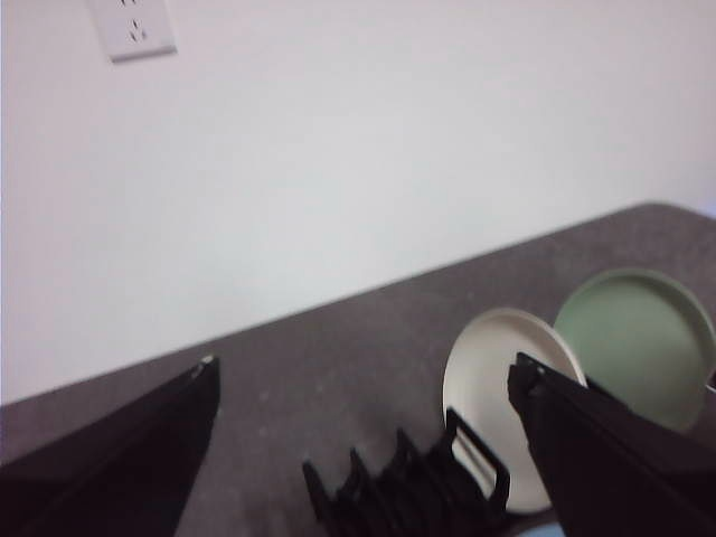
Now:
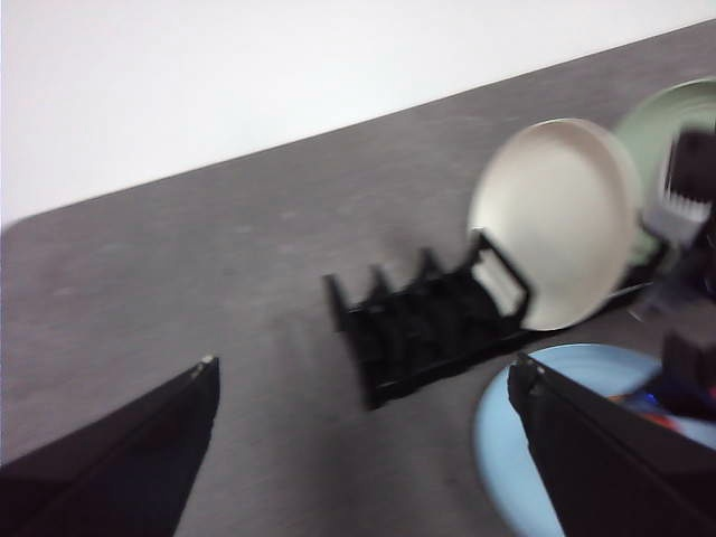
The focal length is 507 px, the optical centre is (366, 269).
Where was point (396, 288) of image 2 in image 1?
[374, 472]
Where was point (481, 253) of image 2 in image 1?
[457, 431]
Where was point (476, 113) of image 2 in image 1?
[437, 292]
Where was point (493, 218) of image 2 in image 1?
[460, 398]
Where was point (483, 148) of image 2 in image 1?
[447, 324]
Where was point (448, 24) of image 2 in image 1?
[407, 219]
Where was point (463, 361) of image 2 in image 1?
out of view
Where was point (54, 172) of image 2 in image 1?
[36, 361]
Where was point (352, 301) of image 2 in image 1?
[331, 486]
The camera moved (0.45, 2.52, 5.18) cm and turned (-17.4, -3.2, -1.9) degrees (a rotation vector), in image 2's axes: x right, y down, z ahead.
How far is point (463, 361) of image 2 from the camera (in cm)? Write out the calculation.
Match in image 1: out of view, so can't triangulate
Estimated depth ≈ 49.6 cm
